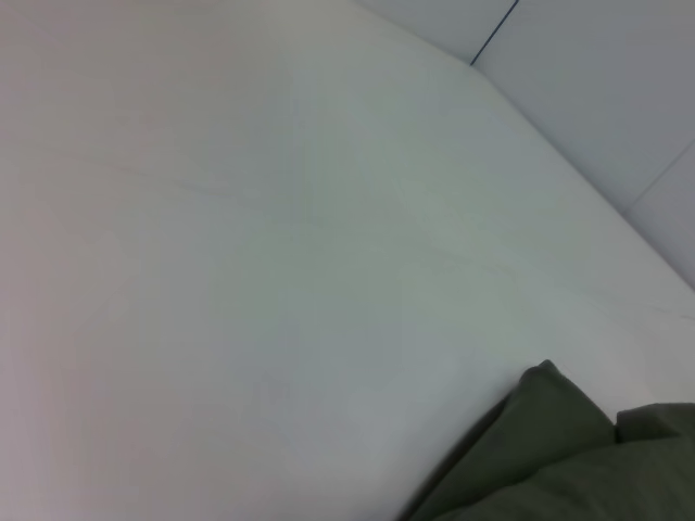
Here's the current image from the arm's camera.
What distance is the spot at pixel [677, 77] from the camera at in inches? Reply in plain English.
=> Looks like 34.3 inches.
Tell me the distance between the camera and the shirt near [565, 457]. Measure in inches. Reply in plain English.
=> I'd say 12.9 inches.
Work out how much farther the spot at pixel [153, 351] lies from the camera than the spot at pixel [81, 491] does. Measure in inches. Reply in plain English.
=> 2.1 inches farther.
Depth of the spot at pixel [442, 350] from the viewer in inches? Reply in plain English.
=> Roughly 13.9 inches.
